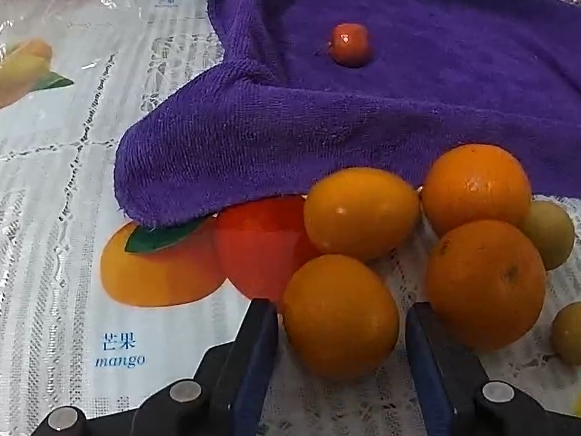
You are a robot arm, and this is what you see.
Input: Does the small red fruit at (349, 46) come in wider than 4cm? Answer yes or no.
Output: no
Input: In the camera view, which way is the purple towel at (474, 58) from the small red fruit at (349, 46): left or right?
Output: right
